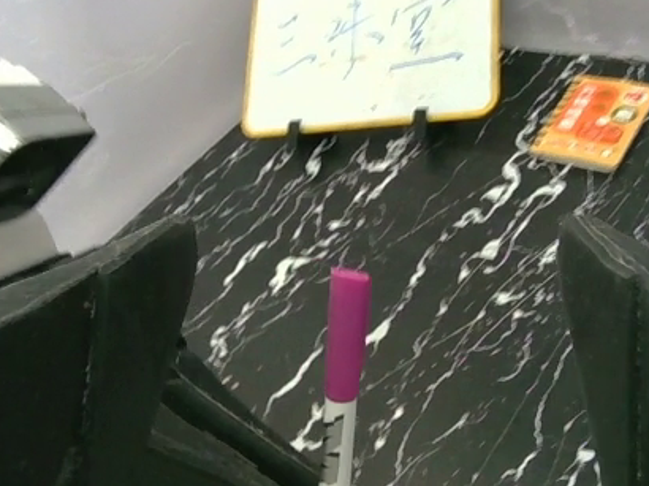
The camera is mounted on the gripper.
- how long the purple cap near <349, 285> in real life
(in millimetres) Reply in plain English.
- Measured along its longest side, the purple cap near <349, 285> is about 42 millimetres.
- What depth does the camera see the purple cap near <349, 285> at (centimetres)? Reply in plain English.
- Seen from the camera, the purple cap near <349, 285> lies at a depth of 18.8 centimetres.
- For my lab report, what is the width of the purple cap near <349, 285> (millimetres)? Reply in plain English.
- The purple cap near <349, 285> measures 12 millimetres across.
